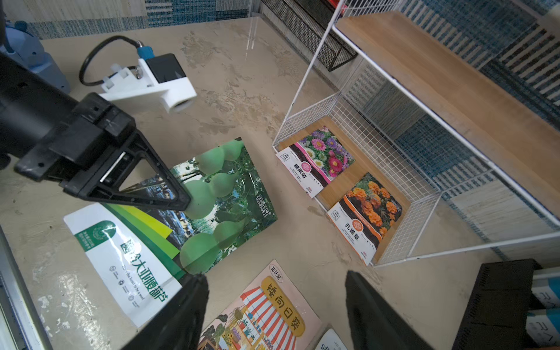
Input: how much to nudge the hand left or right for the green gourd seed bag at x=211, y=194
(A) 75 mm to the right (B) 75 mm to the left
Output: (B) 75 mm to the left
Input: Tell me whether the jaws would still fall short of the green gourd seed bag once pushed 200 mm along their axis.
(A) No (B) Yes
Output: (A) No
